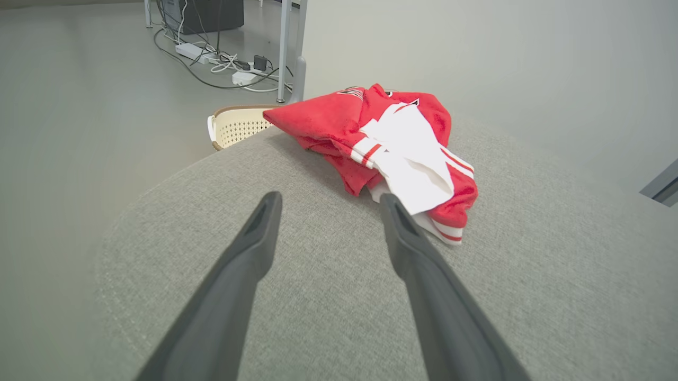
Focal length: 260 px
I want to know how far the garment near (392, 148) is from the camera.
Approx. 20.5 cm
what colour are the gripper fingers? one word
gray
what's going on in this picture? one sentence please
a gripper's two fingers point toward a crumpled piece of clothing on a fabric-like surface, with a basket and some tangled cables on the floor behind.
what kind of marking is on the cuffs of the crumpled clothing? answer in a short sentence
the cuffs have stripes on them.
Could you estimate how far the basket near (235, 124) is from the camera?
Approx. 78.8 cm
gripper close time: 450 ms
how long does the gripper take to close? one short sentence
the gripper takes 450 ms to close.
